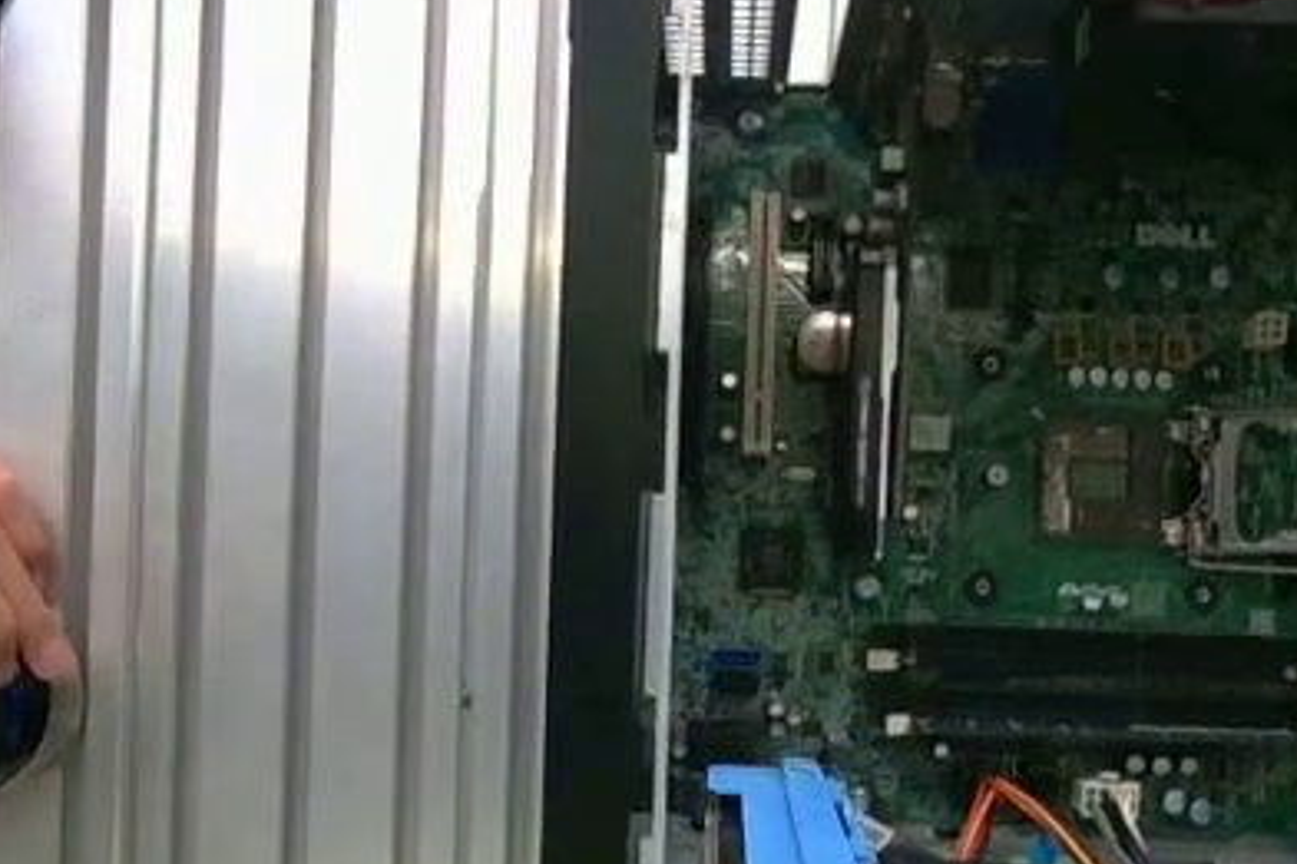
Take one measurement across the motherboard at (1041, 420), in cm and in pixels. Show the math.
Actual span ≈ 19.9 cm
Edge pixels: (1028, 776), (1050, 180)
Apparent span = √((1050 - 1028)² + (776 - 180)²) = 596 px
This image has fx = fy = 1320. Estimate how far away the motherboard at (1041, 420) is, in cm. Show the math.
Distance from the camera = focal length · actual span / apparent span = 1320 · 19.9 / 596 = 44.1 cm
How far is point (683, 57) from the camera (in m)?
0.291
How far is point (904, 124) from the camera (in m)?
0.436
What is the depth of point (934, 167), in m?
0.441
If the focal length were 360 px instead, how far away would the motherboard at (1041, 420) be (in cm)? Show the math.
Distance from the camera = focal length · actual span / apparent span = 360 · 19.9 / 596 = 12.0 cm
